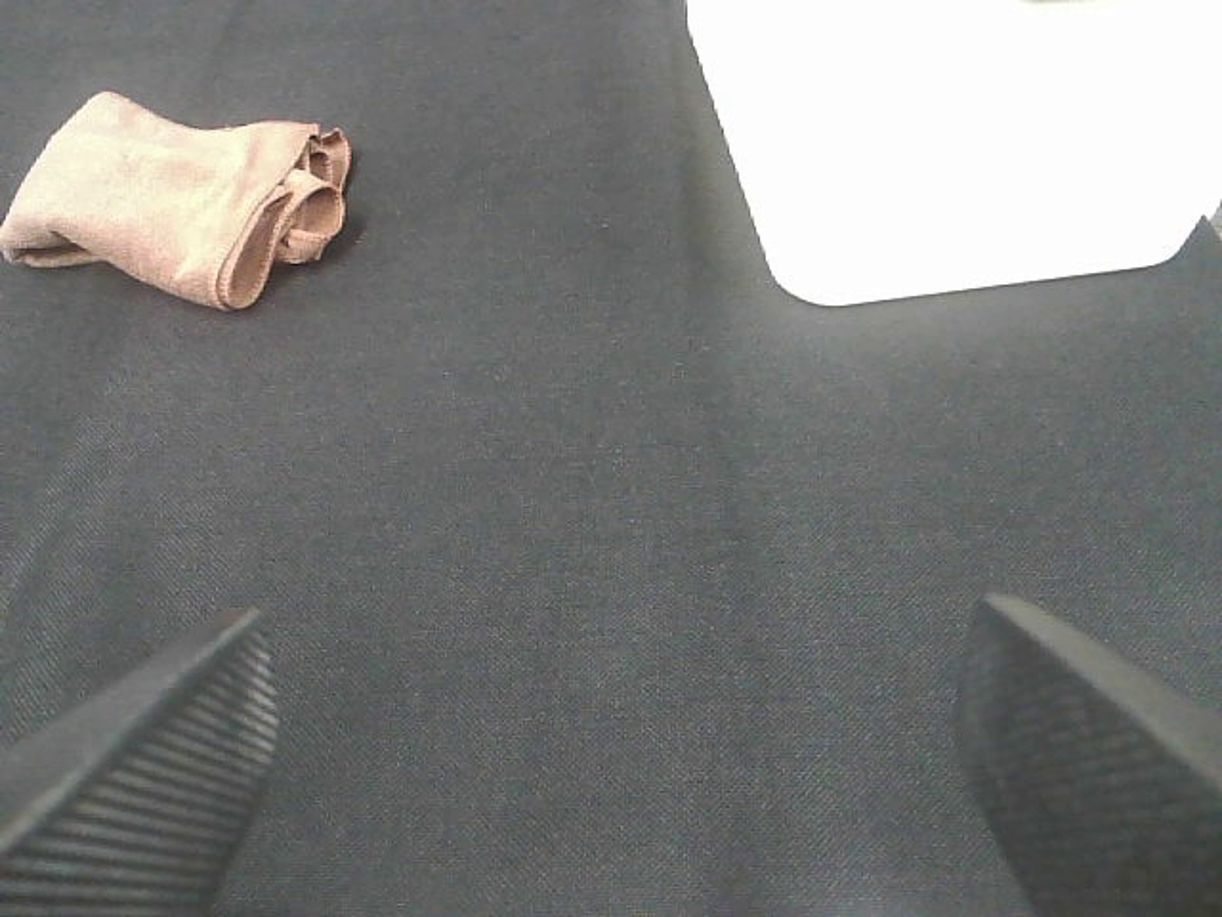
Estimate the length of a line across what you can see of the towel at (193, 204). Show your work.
Physical size ≈ 16.6 cm
Edges: (25, 178), (338, 227)
Size in the image = √((338 - 25)² + (227 - 178)²) = 317 px
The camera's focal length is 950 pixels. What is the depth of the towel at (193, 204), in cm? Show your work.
Distance from the camera = focal length × physical size / size in the image = 950 × 16.6 / 317 = 49.7 cm
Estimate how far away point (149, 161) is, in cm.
50.7
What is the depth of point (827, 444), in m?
0.410
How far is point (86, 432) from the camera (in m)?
0.433
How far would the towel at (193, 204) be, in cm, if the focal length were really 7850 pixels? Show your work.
Distance from the camera = focal length × physical size / size in the image = 7850 × 16.6 / 317 = 411.1 cm
